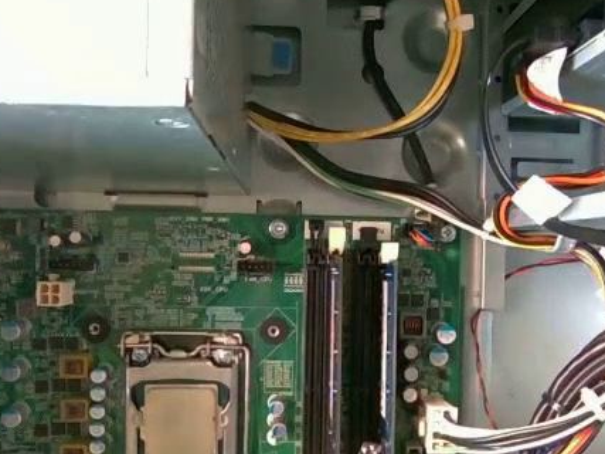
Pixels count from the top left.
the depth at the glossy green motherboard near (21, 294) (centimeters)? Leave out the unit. 23.7
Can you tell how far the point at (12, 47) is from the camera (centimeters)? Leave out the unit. 9.9
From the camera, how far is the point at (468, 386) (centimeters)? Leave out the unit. 25.0
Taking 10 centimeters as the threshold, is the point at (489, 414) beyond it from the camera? Yes.
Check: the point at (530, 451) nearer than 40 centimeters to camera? Yes.
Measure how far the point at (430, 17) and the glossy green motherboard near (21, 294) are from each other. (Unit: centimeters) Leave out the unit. 21.6
